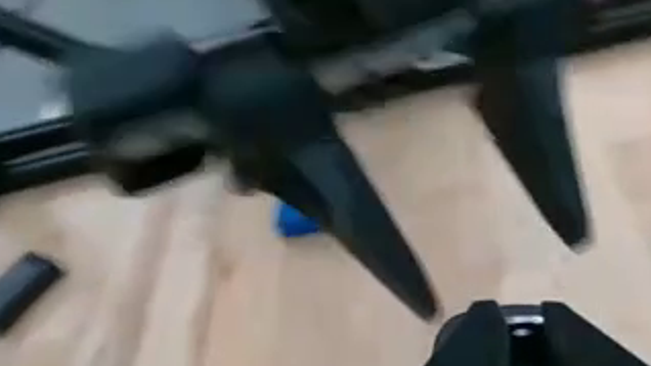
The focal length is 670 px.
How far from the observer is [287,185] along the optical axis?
0.672 ft

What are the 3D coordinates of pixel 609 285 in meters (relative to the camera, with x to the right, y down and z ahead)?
(0.162, 0.058, 0.356)

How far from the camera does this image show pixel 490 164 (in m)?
0.463

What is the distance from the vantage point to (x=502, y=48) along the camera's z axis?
0.203m

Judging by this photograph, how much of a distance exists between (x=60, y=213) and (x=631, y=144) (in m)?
0.461

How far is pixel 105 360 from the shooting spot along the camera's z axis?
455 mm

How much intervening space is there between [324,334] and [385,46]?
0.801 feet

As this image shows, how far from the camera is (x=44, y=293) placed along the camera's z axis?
1.732ft

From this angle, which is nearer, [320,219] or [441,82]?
[320,219]

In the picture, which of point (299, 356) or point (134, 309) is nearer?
point (299, 356)

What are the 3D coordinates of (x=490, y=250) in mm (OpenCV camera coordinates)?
(104, 42, 407)

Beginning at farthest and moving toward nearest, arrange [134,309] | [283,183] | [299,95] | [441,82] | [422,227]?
[441,82], [134,309], [422,227], [283,183], [299,95]

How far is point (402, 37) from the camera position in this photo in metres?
0.202

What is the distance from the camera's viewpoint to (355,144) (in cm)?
53.5

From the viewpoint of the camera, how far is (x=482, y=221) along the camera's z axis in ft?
1.400

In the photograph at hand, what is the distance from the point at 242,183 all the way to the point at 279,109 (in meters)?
0.040

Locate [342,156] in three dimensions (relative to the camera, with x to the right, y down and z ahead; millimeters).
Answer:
(5, -7, 182)

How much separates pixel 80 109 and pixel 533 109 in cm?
12.0

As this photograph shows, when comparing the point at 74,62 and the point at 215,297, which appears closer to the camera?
the point at 74,62

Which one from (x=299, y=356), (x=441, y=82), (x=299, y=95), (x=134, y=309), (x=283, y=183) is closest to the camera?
(x=299, y=95)

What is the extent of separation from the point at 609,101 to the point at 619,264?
156 millimetres

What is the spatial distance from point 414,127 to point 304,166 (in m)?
0.352

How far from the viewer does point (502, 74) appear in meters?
0.206
